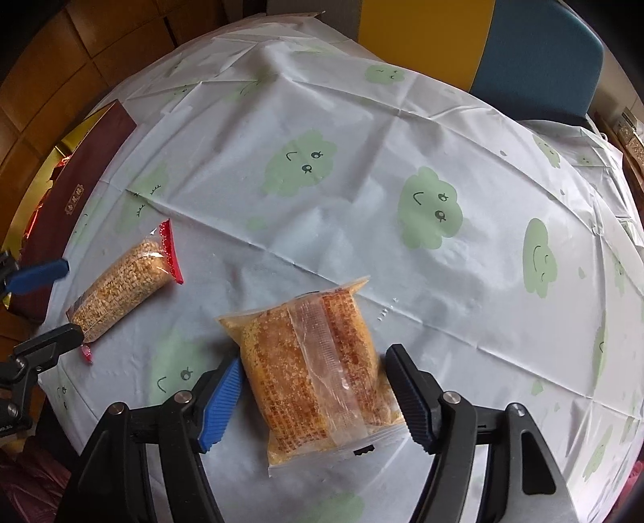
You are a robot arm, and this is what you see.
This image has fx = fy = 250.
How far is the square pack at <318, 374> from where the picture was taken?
9.7 centimetres
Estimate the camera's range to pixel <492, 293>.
12.3 centimetres
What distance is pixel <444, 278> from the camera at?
12.8 centimetres
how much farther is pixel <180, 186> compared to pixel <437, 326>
3.9 centimetres
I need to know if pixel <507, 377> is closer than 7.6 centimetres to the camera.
no
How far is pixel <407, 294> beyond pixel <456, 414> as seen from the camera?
6.6 centimetres
